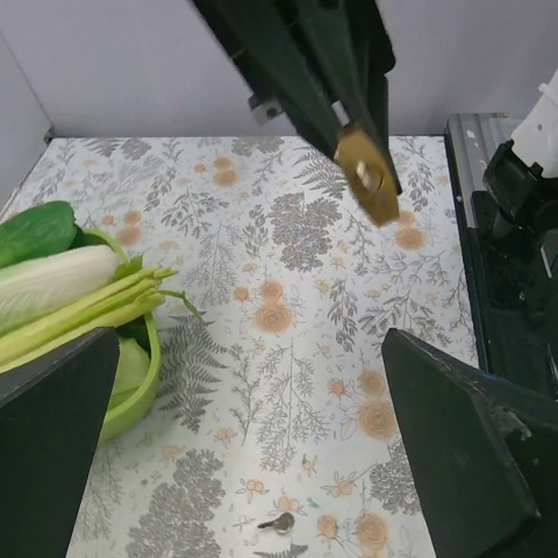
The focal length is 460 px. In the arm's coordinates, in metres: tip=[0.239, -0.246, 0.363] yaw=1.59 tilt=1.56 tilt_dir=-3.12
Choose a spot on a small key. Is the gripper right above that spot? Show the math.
Small key: at (283, 523)
Where the gripper would land: (296, 537)
Error right in the image: about -0.012 m
Error up in the image: about 0.012 m
Image right, in the arm's axes = (cos(yaw), sin(yaw)) = (cos(1.59), sin(1.59)) = (-0.019, 1.000)
Image up, in the arm's axes = (-sin(yaw), cos(yaw)) = (-1.000, -0.019)
Move = error right * image right + error up * image up = -0.012 * (-0.019, 1.000) + 0.012 * (-1.000, -0.019) = (-0.012, -0.012) m
New position = tip + move = (0.239, -0.246) + (-0.012, -0.012) = (0.227, -0.258) m
Length of the move = sqrt((-0.012)^2 + (-0.012)^2) = 0.017 m
Lined up (within 0.02 m)? 0.017 < 0.02, so yes
